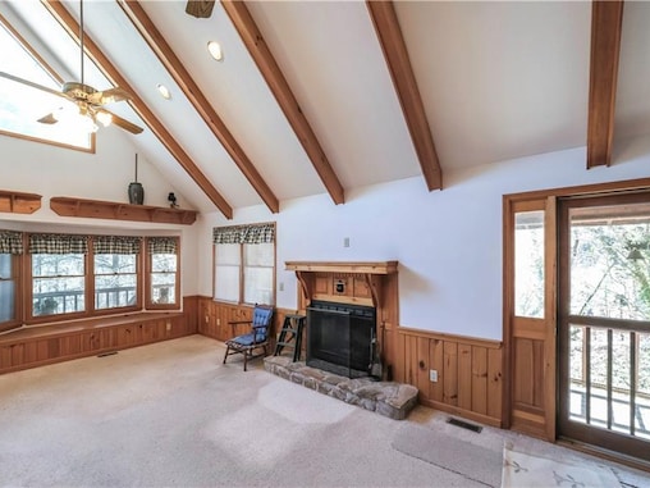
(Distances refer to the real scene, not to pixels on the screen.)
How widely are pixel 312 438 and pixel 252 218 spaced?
12.1 feet

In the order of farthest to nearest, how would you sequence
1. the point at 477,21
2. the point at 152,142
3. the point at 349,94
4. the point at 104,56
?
the point at 152,142 > the point at 104,56 > the point at 349,94 > the point at 477,21

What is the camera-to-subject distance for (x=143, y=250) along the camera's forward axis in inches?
246

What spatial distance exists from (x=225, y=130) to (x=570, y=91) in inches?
138

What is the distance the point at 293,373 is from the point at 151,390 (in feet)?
5.66

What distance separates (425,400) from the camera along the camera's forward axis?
12.2 ft

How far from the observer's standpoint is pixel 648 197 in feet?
9.36

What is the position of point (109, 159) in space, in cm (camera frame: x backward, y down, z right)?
(-534, -145, -372)

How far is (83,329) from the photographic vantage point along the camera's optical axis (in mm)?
4892

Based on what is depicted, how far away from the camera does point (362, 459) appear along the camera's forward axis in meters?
2.68

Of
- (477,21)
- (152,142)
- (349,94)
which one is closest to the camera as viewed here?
(477,21)

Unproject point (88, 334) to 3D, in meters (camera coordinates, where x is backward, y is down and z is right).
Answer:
(-4.95, 1.46, -3.80)

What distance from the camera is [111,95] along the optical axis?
105 inches

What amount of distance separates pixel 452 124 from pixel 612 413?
2846 millimetres

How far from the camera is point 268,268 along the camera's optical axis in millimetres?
5484

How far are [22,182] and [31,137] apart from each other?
0.69m

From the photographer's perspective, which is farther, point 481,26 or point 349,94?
point 349,94

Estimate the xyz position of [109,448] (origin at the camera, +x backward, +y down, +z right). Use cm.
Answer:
(-261, 172, -182)

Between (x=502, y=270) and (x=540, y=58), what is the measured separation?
5.85ft

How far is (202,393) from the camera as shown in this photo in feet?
12.2

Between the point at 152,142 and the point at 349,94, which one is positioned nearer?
the point at 349,94

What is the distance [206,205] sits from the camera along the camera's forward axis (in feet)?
20.2
